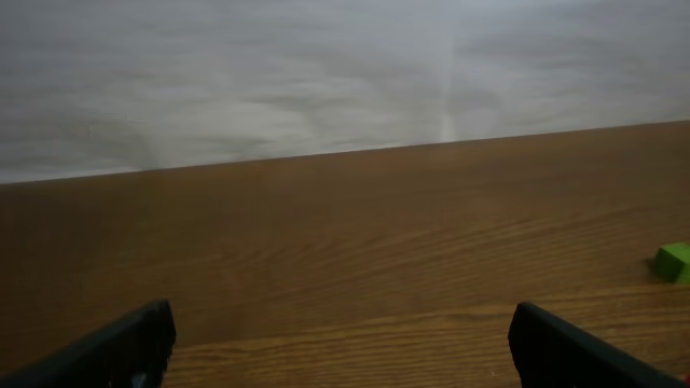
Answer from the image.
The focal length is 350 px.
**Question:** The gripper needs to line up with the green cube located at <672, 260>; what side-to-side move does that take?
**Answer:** 0.304 metres to the right

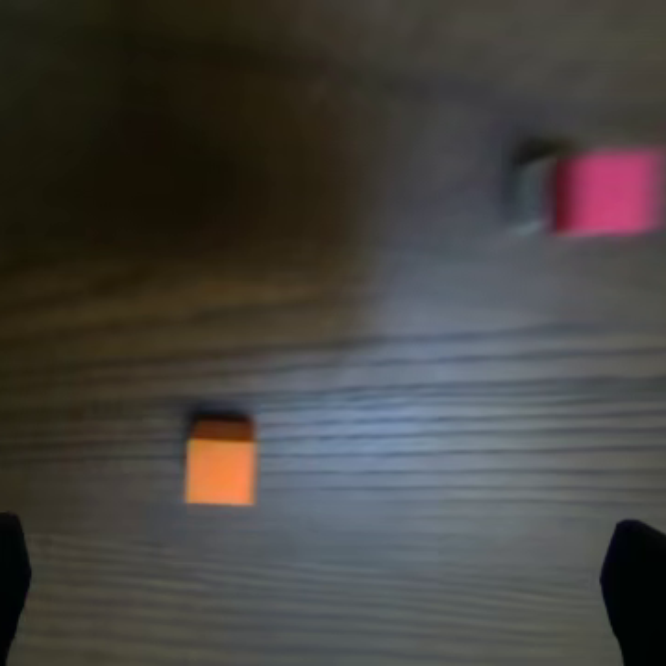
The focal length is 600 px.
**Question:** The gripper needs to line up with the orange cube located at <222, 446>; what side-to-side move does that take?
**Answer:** 0.040 metres to the left

